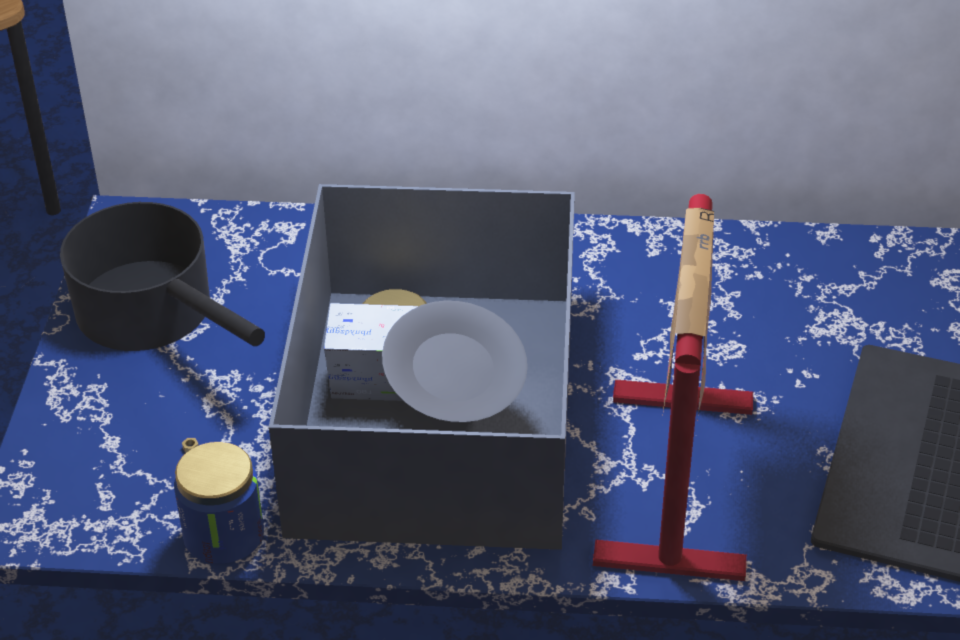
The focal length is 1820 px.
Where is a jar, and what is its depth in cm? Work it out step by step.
Pixel: (218, 503)
Opposite edges: (209, 443), (228, 562)
Size in the image = √((228 - 209)² + (562 - 443)²) = 121 px
Physical size ≈ 12.8 cm
Distance = focal length × physical size / size in the image = 1820 × 12.8 / 121 = 192.5 cm
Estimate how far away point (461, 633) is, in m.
2.748
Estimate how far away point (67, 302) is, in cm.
224.1
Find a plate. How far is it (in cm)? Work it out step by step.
Pixel: (454, 361)
Opposite edges: (382, 361), (526, 361)
Size in the image = 526 - 382 = 144 px
Physical size ≈ 15.9 cm
Distance = focal length × physical size / size in the image = 1820 × 15.9 / 144 = 201.0 cm
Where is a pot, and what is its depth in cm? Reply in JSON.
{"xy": [137, 263], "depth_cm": 228.8}
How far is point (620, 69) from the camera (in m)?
2.270
